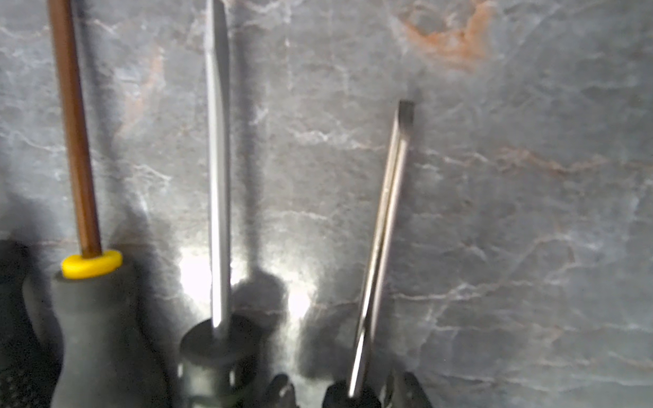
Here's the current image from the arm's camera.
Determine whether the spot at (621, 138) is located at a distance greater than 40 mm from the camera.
yep
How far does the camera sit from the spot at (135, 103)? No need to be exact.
93 mm
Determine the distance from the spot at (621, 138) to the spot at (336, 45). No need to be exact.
61 mm
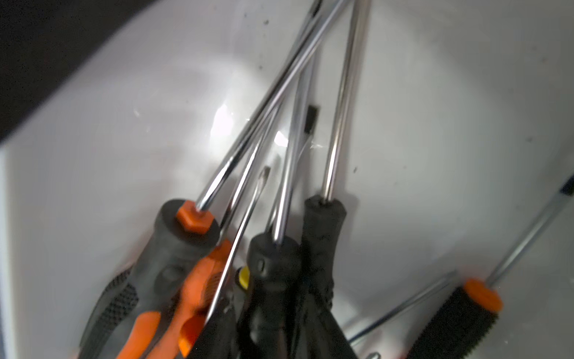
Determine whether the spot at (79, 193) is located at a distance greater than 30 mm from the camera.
yep
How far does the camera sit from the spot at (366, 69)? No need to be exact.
84 mm
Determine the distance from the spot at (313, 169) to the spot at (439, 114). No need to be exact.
45 mm
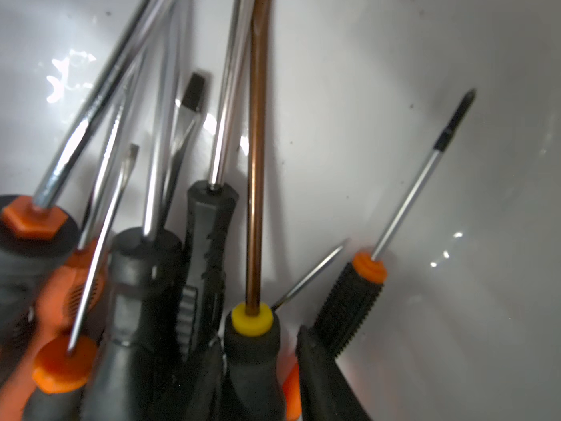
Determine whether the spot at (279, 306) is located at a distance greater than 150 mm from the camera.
nope
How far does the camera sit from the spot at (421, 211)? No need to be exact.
93 mm
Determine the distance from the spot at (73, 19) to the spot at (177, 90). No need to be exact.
30 mm
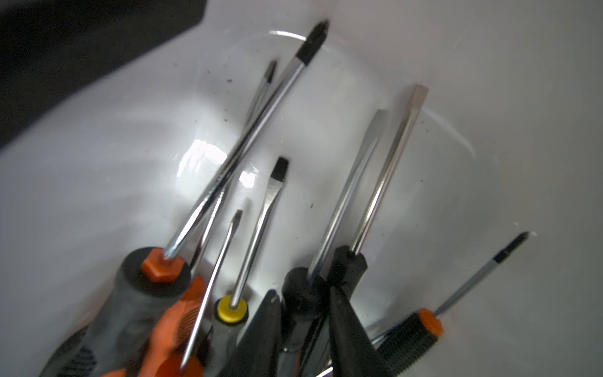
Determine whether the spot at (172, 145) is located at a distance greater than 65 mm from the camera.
yep
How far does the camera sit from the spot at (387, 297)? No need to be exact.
143 mm
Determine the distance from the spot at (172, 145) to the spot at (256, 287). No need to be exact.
93 mm
